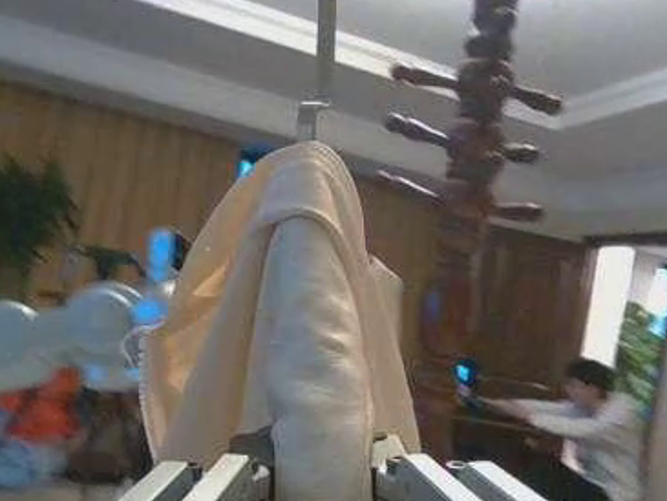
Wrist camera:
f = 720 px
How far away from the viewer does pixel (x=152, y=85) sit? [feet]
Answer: ~14.4ft
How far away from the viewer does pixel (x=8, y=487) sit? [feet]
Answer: ~10.8ft
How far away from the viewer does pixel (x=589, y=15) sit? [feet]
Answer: ~10.5ft
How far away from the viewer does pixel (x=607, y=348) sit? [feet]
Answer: ~16.7ft
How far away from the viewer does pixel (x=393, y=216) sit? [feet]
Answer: ~18.8ft
